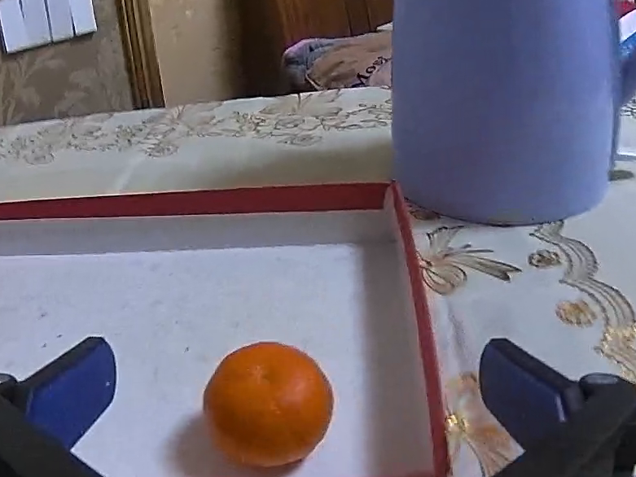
**Give the depth of the orange relative to the camera. (in inches) Roughly is fine. Answer in a sentence.**
Seen from the camera, the orange lies at a depth of 7 inches.

**distance camera the blue kettle
(in inches) Roughly is fine. Answer in a sentence.**
From the lens, the blue kettle is about 12 inches away.

**How distant is the orange @ (268, 402) from the blue kettle @ (510, 24)? (in inches) Roughly is fine. Answer in a sentence.**
Between the blue kettle and the orange, the distance is 9 inches.

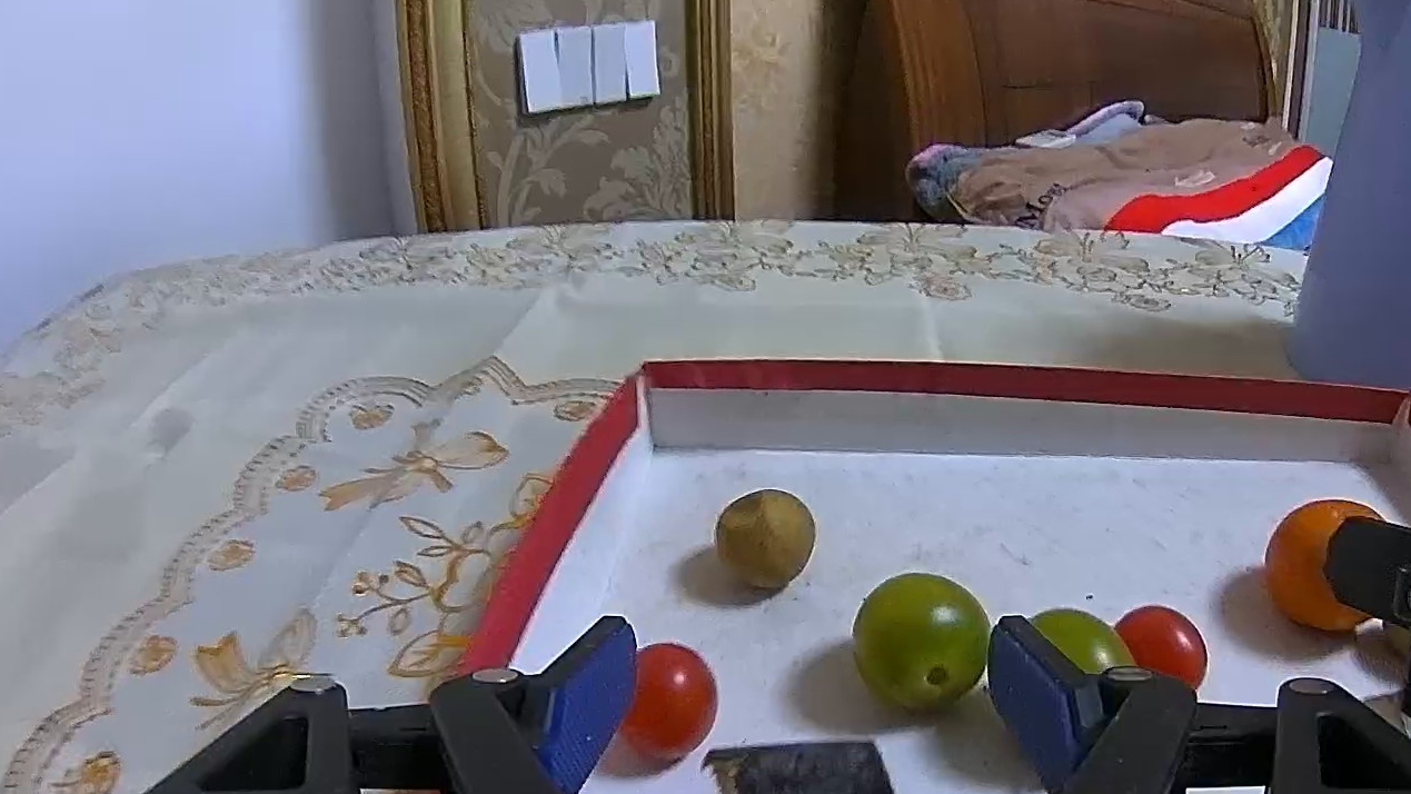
**Give the depth of the shallow red-rimmed white tray relative to the camera. (in inches) Roughly is fine. Answer in a sentence.**
Seen from the camera, the shallow red-rimmed white tray lies at a depth of 9 inches.

**distance camera the cream embroidered tablecloth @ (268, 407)
(in inches) Roughly is fine. Answer in a sentence.**
From the lens, the cream embroidered tablecloth is about 13 inches away.

**How distant is the cream embroidered tablecloth from the wooden bed headboard @ (1022, 15)? (in inches) Roughly is fine. Answer in a sentence.**
Between the wooden bed headboard and the cream embroidered tablecloth, the distance is 52 inches.

